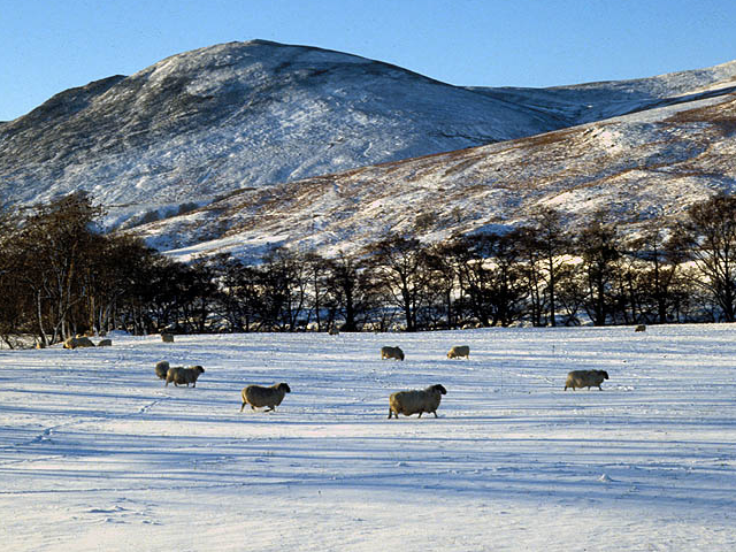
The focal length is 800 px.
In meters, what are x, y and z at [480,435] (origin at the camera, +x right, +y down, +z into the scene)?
(2.45, 3.48, 17.58)

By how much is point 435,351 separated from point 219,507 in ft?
107

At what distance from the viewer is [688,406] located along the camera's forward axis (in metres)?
21.2

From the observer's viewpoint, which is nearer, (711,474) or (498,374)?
(711,474)

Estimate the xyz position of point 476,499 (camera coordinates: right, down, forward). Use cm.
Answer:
(162, 334, 1202)

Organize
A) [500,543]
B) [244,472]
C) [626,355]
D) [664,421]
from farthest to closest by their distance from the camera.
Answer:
1. [626,355]
2. [664,421]
3. [244,472]
4. [500,543]

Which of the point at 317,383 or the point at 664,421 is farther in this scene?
the point at 317,383

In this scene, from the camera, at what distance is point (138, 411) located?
76.9ft

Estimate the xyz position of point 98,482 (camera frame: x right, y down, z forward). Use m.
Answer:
(-4.74, 3.63, 14.03)

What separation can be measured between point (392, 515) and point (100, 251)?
67221 mm

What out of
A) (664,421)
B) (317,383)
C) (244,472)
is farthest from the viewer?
(317,383)

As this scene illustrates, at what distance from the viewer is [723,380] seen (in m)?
27.7

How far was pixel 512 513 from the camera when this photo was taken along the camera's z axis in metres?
11.2

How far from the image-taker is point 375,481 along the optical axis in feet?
43.8

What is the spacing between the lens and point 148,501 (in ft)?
40.7

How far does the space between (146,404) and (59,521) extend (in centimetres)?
1383

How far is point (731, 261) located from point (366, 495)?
74.0 metres

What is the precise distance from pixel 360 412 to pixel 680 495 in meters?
11.5

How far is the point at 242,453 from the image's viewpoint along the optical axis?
16.2 metres

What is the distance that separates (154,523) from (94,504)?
69.0 inches

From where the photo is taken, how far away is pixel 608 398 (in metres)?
23.8

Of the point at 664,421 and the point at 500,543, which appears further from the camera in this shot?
the point at 664,421

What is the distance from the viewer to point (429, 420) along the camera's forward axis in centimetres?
2050
